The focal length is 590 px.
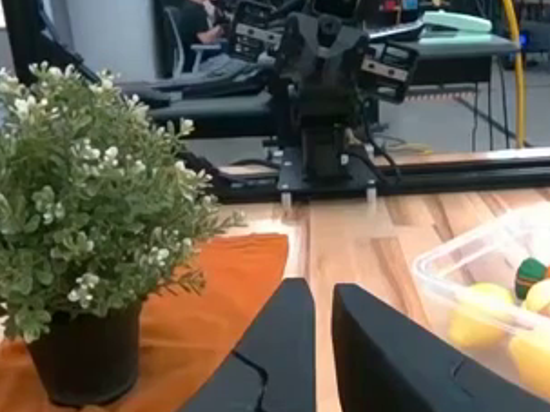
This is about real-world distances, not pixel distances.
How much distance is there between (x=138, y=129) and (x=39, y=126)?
0.062 meters

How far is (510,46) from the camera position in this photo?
101.5 cm

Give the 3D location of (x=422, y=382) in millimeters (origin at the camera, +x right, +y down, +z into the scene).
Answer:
(17, 20, 69)

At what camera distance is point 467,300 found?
0.376 m

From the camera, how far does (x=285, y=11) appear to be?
0.597 m

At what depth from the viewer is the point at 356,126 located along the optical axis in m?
0.767

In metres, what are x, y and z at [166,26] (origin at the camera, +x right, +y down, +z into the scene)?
(-0.980, -1.611, 5.247)

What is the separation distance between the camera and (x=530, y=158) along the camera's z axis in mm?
815

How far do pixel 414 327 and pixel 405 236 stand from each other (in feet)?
1.830

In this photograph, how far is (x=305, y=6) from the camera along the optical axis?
1.978 ft

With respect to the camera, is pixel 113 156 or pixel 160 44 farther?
pixel 160 44

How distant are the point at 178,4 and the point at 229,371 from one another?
5531mm

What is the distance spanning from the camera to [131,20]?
5180mm

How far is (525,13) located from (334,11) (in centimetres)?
538.6

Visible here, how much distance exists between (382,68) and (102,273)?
378 millimetres

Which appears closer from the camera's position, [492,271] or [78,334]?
[78,334]

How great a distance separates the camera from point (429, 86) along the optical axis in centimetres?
108.5

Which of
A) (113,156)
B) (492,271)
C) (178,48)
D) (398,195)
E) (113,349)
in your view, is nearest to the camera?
(113,156)

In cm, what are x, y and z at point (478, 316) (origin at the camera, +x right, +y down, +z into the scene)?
(12.7, 6.9, 37.4)

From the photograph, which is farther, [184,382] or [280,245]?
[280,245]

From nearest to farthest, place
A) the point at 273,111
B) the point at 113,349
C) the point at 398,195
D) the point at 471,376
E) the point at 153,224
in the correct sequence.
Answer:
the point at 471,376, the point at 153,224, the point at 113,349, the point at 398,195, the point at 273,111

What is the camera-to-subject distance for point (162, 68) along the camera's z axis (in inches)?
212.04

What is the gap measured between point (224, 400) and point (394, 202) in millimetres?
691
